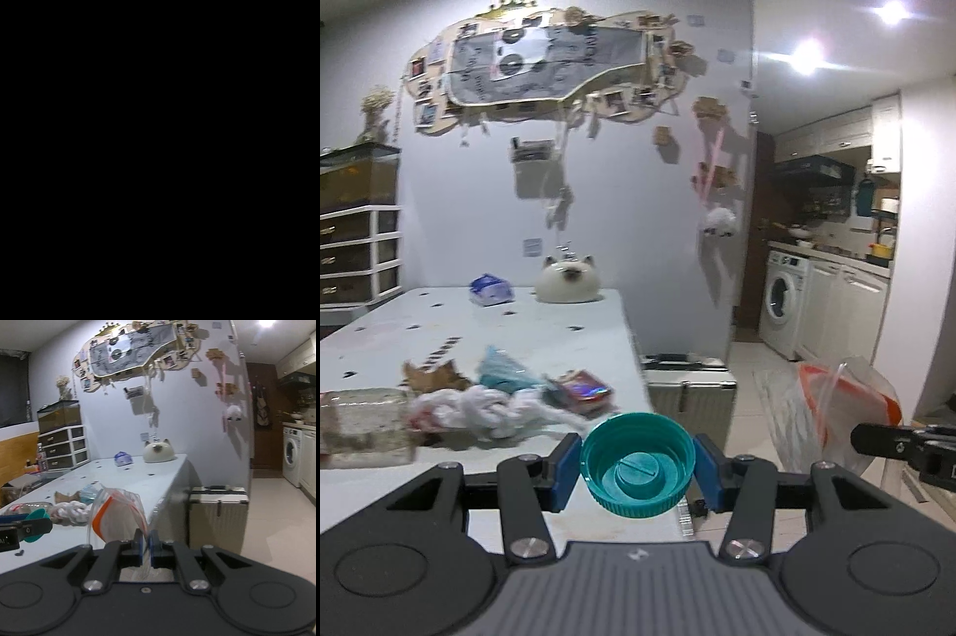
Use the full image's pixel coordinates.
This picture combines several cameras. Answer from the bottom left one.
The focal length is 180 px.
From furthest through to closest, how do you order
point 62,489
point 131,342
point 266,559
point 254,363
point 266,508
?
1. point 254,363
2. point 266,508
3. point 266,559
4. point 131,342
5. point 62,489

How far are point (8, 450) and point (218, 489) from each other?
160.1cm

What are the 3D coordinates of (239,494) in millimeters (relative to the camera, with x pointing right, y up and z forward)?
(480, -90, 981)

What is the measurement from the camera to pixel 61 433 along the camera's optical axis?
1.100 m

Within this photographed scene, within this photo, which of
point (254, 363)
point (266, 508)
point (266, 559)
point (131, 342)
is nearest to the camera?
point (131, 342)

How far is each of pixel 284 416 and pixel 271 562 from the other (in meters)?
2.597

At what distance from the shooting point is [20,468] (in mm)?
1205

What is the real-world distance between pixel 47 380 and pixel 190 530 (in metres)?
1.689

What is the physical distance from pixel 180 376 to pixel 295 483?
231.8cm

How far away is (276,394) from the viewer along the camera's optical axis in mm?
2429

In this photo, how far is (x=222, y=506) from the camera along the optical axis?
0.936 metres

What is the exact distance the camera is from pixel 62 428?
1.080 meters

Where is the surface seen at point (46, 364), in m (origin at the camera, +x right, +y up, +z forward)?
(-0.997, 1.076, 1.176)

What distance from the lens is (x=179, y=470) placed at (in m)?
0.833

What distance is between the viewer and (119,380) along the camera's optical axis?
109.3 cm

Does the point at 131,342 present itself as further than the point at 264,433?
No

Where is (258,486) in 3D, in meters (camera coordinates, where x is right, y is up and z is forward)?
(1.483, -0.107, 2.363)

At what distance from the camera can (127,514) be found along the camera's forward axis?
14.0cm

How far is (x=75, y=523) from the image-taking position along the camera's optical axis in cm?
44.0

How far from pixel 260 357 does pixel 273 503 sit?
2.280m

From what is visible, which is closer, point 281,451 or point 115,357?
point 115,357

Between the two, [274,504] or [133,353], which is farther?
[274,504]

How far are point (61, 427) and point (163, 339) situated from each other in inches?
35.74
